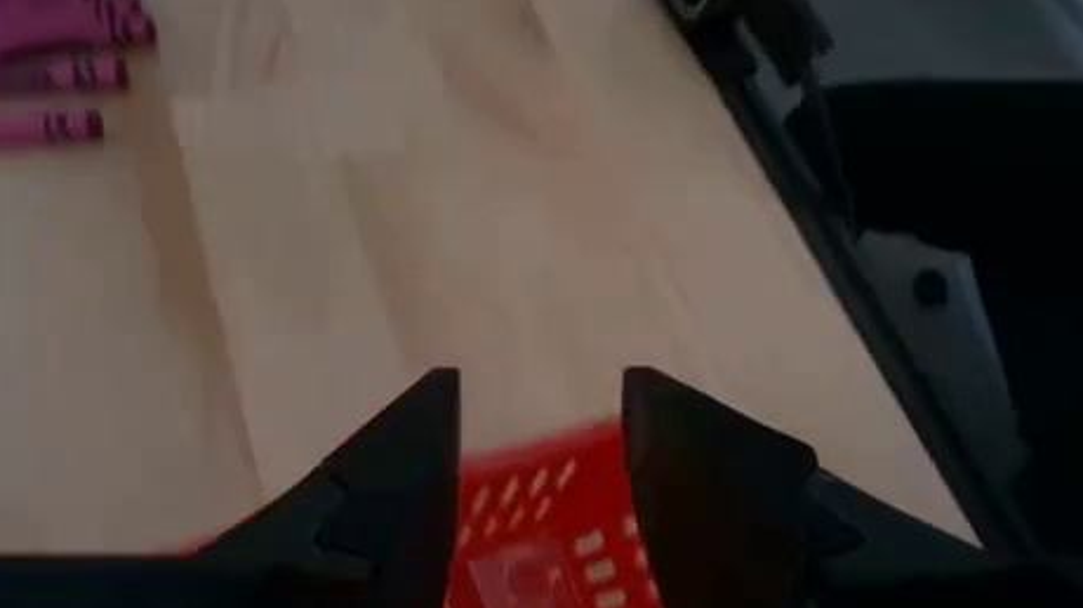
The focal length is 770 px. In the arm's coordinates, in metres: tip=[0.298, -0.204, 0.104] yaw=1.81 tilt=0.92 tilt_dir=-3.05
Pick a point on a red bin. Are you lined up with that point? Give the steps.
Red bin: at (540, 564)
Spot straight below the gripper: (445, 562)
Error right in the image ≈ 0.025 m
Error up in the image ≈ 0.000 m
Image right, in the arm's axes = (cos(yaw), sin(yaw)) = (cos(1.81), sin(1.81)) = (-0.237, 0.972)
Image up, in the arm's axes = (-sin(yaw), cos(yaw)) = (-0.972, -0.237)
Move = error right · image right + error up · image up = 0.025 · (-0.237, 0.972) + 0.000 · (-0.972, -0.237) = (-0.006, 0.024) m
Target = tip + move = (0.298, -0.204) + (-0.006, 0.024) = (0.292, -0.180) m
Distance to move = √((-0.006)² + 0.024²) = 0.025 m
Lined up (within 0.02 m)? 0.025 ≥ 0.02, so no
